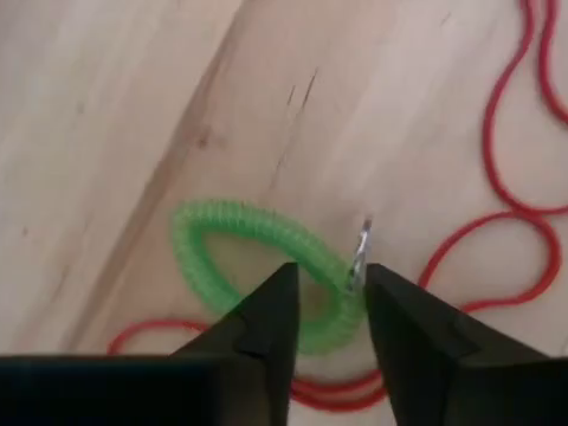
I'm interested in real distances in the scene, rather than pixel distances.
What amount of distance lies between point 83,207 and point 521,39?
145mm

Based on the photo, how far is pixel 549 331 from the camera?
0.371 ft

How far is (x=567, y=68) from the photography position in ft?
0.381

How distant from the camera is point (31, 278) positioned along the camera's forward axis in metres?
0.118

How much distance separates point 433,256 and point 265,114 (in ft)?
0.220

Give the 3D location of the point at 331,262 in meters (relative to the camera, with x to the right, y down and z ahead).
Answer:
(0.014, 0.014, 0.109)

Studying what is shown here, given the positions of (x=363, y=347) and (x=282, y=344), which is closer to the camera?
(x=282, y=344)

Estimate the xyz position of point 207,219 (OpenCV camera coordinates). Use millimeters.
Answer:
(-23, 2, 115)

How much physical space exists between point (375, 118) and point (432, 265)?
48 mm

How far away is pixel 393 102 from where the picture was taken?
117mm

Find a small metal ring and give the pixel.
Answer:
(361,256)

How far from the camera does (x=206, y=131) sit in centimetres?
11.8

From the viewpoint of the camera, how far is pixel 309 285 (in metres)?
0.113

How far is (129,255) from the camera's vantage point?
0.386 ft

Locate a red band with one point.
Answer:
(531,211)

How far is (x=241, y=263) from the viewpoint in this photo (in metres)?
0.114

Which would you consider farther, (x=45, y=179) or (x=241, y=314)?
(x=45, y=179)

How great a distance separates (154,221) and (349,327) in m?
0.066
